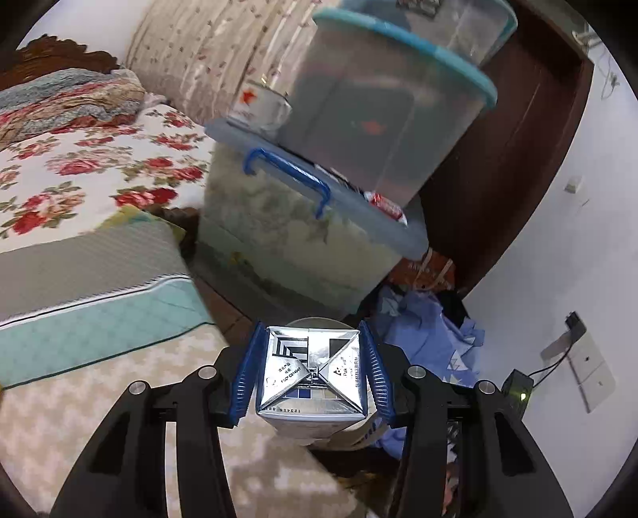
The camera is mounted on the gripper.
The photo places the silver carton near (310, 379) at a depth of 88 millimeters.
Of the surface at (149, 152) and the surface at (385, 120), the one farther from the camera is the surface at (149, 152).
In this image, the depth of the surface at (360, 74) is roughly 313 millimeters.
Comparing the surface at (293, 253) with the surface at (196, 113), the object at greater depth is the surface at (196, 113).
In camera coordinates, the surface at (343, 92) has a depth of 341 millimeters.
The silver carton near (310, 379) and the surface at (456, 196) are 1292 millimeters apart.
